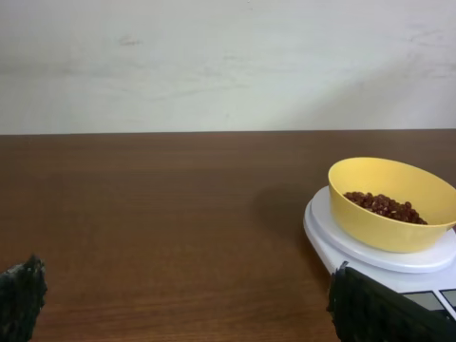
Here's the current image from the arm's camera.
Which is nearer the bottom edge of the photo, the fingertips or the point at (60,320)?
The point at (60,320) is nearer the bottom of the photo than the fingertips.
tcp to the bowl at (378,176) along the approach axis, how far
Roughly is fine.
The bowl at (378,176) is 25 cm ahead.
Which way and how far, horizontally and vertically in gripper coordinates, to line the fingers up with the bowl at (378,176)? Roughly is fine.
Move 22 cm right and 9 cm down.
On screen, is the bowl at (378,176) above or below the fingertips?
The bowl at (378,176) appears above the fingertips in the image.
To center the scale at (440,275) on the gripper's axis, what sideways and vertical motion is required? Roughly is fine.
It's 23 cm right and 14 cm down.
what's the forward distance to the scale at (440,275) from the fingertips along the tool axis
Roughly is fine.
I'd say 15 cm.
